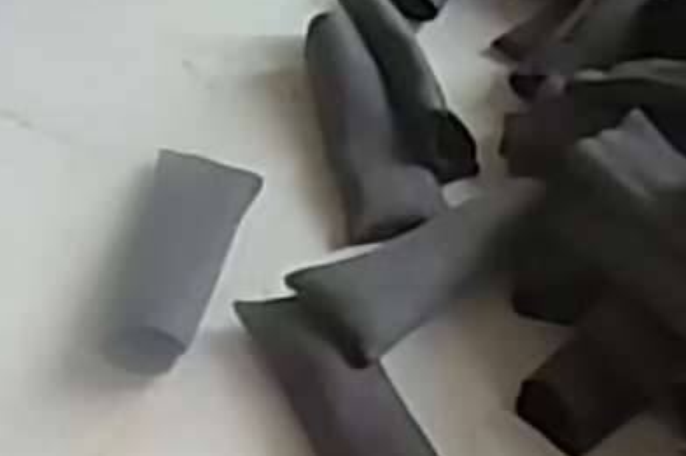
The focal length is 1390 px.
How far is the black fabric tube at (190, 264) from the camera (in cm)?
51.8
